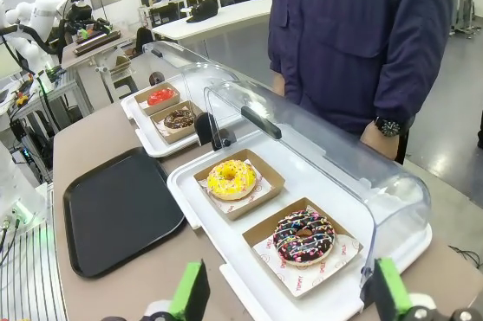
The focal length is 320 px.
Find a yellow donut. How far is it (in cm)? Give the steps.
Position in the image: (231, 180)
Edges: (207, 180), (255, 180)
Span in pixels = 255 − 207 = 48 px
Physical span ≈ 9.1 cm
Distance from the camera = focal length × physical span / span in pixels = 320 × 9.1 / 48 = 60.7 cm
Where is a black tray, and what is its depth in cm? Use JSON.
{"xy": [122, 211], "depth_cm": 61.6}
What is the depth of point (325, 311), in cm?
38.0
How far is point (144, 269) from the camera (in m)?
0.493
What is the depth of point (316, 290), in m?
0.408
